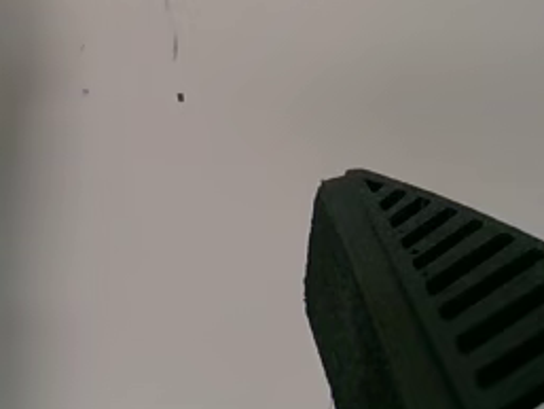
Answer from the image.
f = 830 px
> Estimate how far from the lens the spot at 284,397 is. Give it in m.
Approximately 0.438 m.
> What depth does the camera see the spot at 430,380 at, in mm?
Roughly 87 mm from the viewpoint.
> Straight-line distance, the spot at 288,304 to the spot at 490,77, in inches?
Close to 7.5 in.
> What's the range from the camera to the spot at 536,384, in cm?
8.5 cm.
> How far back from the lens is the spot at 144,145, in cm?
It's roughly 47.7 cm from the lens.
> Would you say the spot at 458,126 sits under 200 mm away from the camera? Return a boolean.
False
